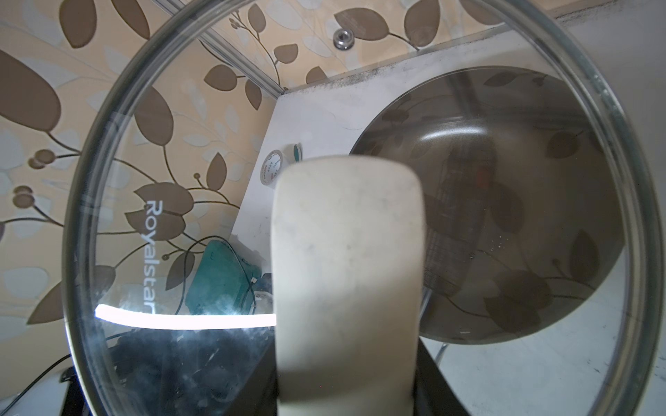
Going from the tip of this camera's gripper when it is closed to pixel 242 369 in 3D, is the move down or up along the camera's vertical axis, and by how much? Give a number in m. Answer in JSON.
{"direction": "down", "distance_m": 0.097}

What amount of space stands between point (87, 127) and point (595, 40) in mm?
919

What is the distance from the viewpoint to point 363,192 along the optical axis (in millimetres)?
60

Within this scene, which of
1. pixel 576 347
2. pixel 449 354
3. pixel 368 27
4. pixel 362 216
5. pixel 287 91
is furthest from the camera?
pixel 287 91

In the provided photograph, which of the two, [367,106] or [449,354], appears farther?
[367,106]

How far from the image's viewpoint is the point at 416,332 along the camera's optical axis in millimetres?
66

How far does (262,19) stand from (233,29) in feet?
0.436

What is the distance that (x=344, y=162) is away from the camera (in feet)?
0.201

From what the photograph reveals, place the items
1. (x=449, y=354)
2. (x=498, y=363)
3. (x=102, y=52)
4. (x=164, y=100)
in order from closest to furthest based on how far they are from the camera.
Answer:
(x=498, y=363), (x=449, y=354), (x=102, y=52), (x=164, y=100)

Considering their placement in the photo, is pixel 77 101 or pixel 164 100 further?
pixel 164 100

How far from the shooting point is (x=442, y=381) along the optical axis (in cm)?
7.0

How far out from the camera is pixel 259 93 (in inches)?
31.73

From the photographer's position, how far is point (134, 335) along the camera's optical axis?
15.3 cm

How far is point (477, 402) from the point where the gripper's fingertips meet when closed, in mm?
284

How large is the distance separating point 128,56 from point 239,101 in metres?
0.276

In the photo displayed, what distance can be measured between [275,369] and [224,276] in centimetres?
59.5

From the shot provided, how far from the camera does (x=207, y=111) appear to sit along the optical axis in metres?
0.700

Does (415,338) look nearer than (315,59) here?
Yes

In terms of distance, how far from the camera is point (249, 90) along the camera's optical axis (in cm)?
77.8

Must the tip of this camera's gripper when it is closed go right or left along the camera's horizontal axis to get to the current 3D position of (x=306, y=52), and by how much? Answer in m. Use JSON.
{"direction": "left", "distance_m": 0.080}

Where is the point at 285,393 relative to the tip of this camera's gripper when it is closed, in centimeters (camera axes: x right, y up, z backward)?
(-2.0, -0.1, 2.6)

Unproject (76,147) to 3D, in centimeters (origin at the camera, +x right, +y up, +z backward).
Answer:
(-57.8, 11.6, -51.4)

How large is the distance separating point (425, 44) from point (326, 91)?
10.04 inches

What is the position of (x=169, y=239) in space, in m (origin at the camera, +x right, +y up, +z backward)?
(-0.485, -0.095, -0.675)

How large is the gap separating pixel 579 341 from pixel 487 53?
0.386 metres

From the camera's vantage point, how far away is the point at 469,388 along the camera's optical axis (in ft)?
0.903

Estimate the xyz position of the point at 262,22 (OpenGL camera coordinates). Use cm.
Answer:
(-17.3, 39.2, -53.7)
